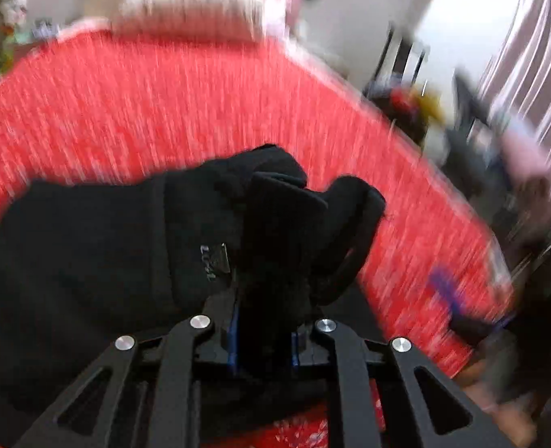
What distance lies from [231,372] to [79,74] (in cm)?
71.8

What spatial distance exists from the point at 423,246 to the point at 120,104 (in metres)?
0.573

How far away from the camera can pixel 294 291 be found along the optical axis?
0.266 ft

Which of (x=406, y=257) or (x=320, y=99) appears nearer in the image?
(x=406, y=257)

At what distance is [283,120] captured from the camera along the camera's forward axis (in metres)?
0.472

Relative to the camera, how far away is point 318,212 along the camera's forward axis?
74 millimetres

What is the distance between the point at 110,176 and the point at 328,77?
1.032 metres

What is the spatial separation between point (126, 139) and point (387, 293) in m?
0.396

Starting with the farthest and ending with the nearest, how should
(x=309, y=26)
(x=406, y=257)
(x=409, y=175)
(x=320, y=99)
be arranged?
(x=309, y=26)
(x=320, y=99)
(x=409, y=175)
(x=406, y=257)

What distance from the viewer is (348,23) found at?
4.916 ft

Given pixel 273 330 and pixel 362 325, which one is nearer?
pixel 273 330

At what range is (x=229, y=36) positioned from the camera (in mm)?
841

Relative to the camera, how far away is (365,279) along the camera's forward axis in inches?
10.41

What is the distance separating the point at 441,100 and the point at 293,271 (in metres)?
1.913

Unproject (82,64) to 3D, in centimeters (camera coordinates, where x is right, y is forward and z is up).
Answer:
(-54.8, 43.8, 45.6)

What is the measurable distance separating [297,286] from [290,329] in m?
0.016

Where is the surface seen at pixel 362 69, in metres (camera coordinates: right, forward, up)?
(0.782, 1.807, 1.355)

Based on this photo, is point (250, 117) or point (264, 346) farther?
point (250, 117)

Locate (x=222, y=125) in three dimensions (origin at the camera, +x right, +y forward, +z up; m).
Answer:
(-0.088, 0.391, 0.166)

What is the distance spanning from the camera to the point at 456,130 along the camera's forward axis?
977 millimetres

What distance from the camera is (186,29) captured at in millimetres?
752

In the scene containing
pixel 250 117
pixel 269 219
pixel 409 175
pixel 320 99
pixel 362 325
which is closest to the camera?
pixel 269 219

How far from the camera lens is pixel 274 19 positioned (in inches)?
46.94
